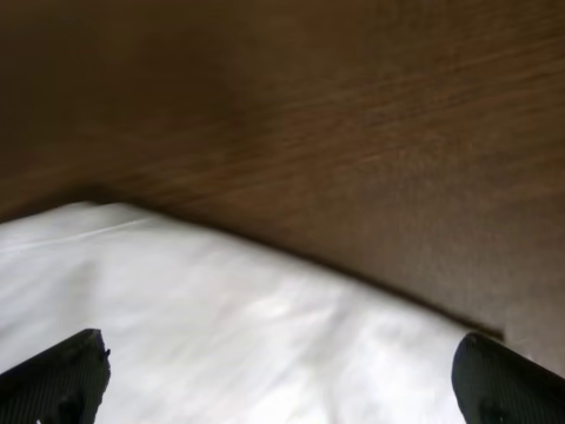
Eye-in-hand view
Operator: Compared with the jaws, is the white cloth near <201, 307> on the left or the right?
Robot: Left
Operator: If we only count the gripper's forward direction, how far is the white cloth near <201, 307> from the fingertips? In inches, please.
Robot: 3.0 in
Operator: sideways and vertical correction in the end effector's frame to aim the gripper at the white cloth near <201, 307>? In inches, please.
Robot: Left: 1.5 in, down: 1.9 in
